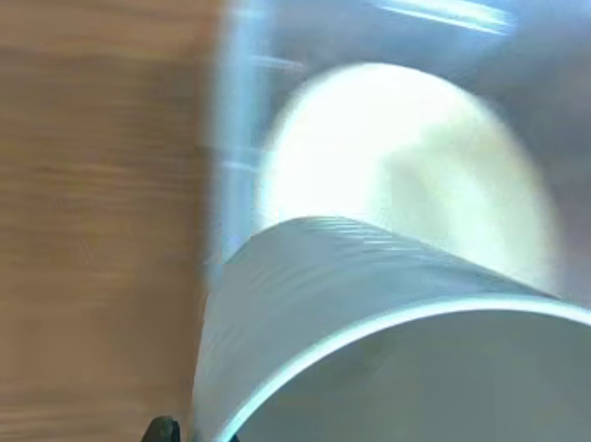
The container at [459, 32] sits forty centimetres from the camera.
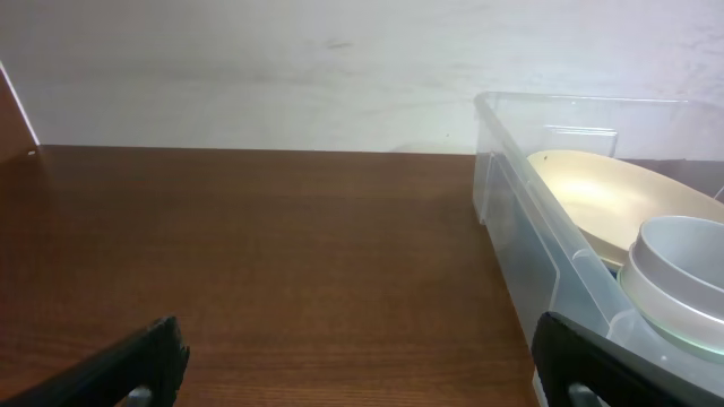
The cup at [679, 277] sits nineteen centimetres from the camera.
